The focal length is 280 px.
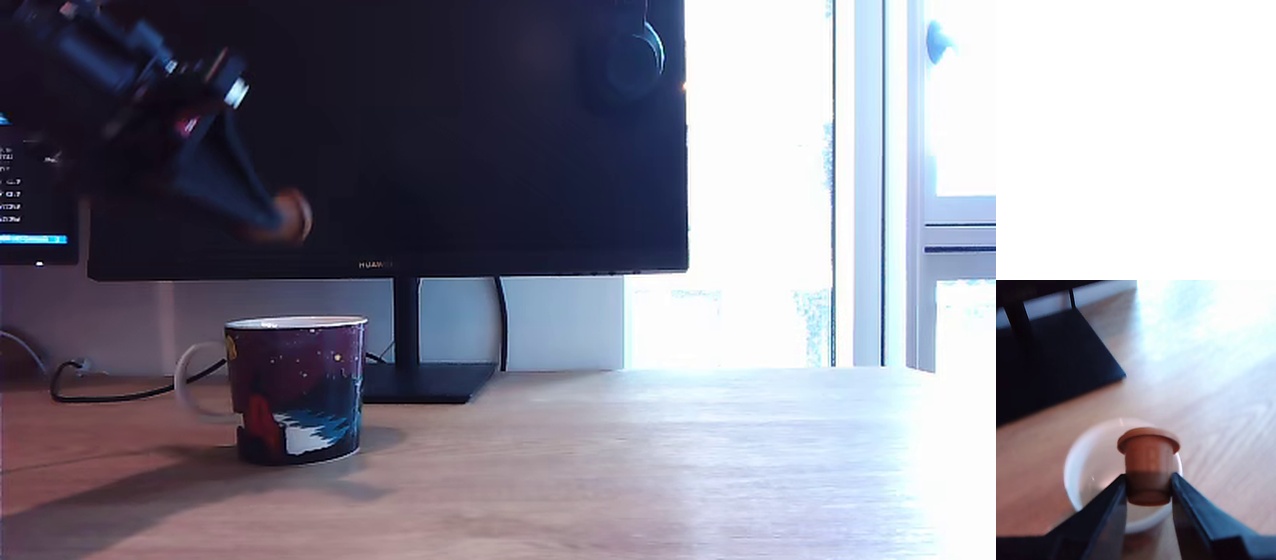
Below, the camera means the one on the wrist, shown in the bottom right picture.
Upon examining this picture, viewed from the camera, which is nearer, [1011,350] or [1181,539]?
[1181,539]

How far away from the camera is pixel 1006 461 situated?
29.6cm

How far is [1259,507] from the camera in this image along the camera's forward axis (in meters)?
0.264

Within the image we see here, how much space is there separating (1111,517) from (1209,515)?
33 millimetres

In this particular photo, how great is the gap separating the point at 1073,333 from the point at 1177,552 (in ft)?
1.114

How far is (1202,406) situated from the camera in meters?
0.343

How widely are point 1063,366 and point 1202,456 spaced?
220mm

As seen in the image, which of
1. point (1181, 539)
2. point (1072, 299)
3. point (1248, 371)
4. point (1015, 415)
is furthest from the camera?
point (1072, 299)

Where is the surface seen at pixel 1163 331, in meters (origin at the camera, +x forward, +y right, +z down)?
(0.444, 0.043, -0.140)

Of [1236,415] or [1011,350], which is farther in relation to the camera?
[1011,350]

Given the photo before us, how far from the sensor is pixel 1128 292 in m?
0.525

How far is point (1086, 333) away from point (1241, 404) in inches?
9.94

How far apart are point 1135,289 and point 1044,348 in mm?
230

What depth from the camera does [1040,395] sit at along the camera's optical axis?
0.349 metres

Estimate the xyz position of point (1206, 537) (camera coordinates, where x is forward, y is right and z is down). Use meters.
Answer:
(0.079, 0.020, 0.033)

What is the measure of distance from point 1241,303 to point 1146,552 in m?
0.446

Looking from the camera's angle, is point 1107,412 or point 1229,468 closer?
point 1229,468

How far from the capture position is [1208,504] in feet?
0.325

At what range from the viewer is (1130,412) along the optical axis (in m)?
0.337

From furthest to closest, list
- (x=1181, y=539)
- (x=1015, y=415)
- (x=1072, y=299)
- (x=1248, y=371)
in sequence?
(x=1072, y=299)
(x=1248, y=371)
(x=1015, y=415)
(x=1181, y=539)

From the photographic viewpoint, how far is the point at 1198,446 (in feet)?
1.005

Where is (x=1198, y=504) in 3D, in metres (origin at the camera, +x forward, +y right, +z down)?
(0.098, 0.021, 0.029)

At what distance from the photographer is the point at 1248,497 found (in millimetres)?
270
